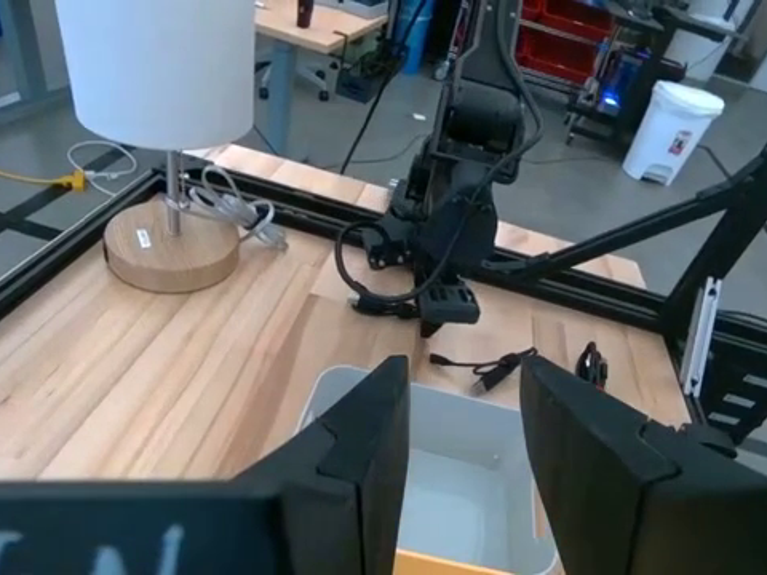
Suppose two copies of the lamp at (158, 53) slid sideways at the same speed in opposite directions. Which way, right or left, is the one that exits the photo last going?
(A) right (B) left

A

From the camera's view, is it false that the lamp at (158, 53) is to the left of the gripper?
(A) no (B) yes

A

